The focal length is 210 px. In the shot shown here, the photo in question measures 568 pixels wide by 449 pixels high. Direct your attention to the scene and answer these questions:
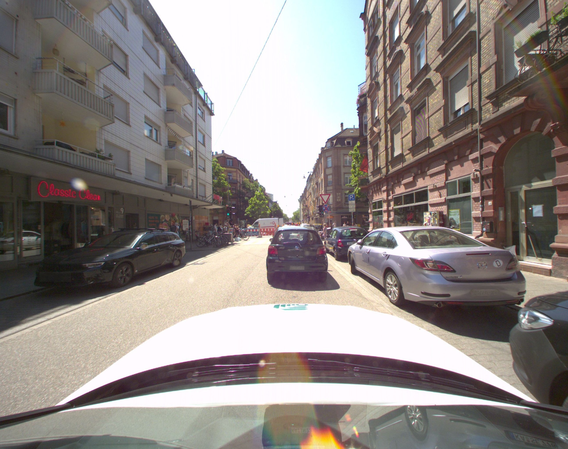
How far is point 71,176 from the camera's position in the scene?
8460mm

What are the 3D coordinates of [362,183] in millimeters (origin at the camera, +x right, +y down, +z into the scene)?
(6673, -3525, 19079)

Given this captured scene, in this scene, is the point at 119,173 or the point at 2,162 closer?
the point at 2,162

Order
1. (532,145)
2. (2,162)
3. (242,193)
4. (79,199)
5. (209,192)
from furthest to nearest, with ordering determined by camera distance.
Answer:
(242,193) → (209,192) → (79,199) → (2,162) → (532,145)

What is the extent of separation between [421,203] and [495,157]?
367 cm

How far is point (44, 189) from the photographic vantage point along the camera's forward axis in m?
8.36

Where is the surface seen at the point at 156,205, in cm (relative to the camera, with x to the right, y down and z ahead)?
(-954, -128, 1543)

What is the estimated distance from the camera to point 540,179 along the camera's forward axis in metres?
5.53

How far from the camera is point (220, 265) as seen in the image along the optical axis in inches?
333

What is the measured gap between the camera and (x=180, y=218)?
61.1ft

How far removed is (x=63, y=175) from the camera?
27.2 ft

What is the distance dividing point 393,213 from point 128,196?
54.3 ft

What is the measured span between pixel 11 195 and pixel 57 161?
2.30 metres

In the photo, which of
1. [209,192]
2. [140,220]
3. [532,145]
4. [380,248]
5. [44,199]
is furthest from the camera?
[209,192]

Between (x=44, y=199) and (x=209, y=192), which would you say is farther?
(x=209, y=192)

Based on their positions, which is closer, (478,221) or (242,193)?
(478,221)

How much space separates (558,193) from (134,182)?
1526 cm

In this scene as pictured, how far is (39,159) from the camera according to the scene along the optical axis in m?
6.56

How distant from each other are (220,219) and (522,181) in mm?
51450

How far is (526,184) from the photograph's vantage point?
6.15 metres

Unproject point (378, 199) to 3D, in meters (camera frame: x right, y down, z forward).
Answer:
(6.71, -1.75, 15.75)

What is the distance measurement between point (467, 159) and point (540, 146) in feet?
8.30

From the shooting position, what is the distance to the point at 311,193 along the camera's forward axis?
6770 centimetres
